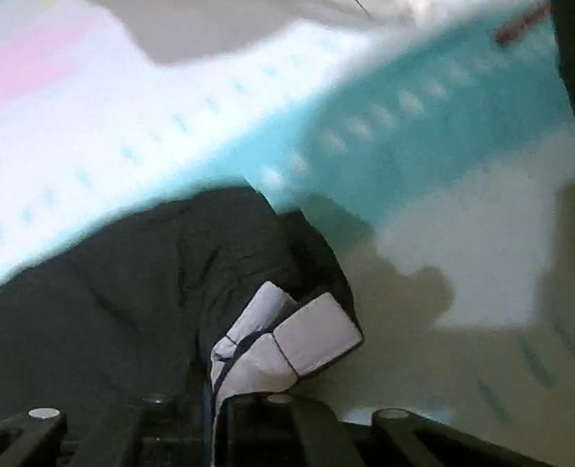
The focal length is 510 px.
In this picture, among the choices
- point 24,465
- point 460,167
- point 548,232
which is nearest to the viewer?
point 24,465

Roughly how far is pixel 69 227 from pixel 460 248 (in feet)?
0.60

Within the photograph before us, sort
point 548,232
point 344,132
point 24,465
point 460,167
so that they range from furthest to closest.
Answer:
point 344,132
point 460,167
point 548,232
point 24,465

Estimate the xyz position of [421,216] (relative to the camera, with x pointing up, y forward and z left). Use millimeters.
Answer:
(7, 199, -53)

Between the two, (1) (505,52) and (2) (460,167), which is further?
(1) (505,52)

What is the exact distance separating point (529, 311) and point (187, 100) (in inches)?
8.58

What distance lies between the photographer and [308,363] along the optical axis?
0.409 feet

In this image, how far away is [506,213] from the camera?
190 millimetres

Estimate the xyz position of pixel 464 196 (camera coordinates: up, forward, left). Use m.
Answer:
(0.015, 0.200, -0.071)

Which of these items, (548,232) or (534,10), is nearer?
(548,232)

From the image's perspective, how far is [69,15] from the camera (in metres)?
0.47

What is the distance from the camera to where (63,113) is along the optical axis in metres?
0.33

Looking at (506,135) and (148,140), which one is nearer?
(506,135)

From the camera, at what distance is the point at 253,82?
0.944ft

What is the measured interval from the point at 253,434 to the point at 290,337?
0.115ft

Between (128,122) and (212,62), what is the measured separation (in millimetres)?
67

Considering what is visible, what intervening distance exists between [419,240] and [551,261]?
52 millimetres

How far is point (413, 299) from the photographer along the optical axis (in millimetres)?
176

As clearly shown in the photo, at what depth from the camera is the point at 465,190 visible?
20.2 centimetres

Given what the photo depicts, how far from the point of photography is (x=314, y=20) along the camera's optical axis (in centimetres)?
32.1

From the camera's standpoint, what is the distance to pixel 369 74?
0.27 metres

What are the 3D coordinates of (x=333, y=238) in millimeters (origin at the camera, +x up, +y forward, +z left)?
(-2, 202, -18)

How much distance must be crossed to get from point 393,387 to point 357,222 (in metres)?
0.07
